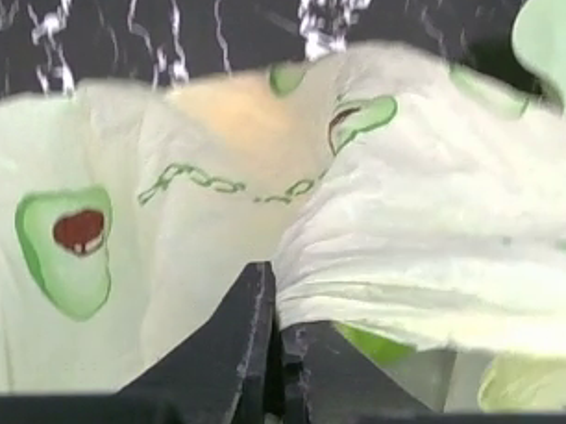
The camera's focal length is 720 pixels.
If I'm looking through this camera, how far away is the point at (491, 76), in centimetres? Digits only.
46.5
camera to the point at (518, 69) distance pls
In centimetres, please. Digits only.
47.1
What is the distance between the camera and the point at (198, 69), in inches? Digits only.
17.0
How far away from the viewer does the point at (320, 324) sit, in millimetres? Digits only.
116
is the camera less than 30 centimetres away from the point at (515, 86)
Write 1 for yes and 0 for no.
0
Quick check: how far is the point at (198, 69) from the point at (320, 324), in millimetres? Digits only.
337
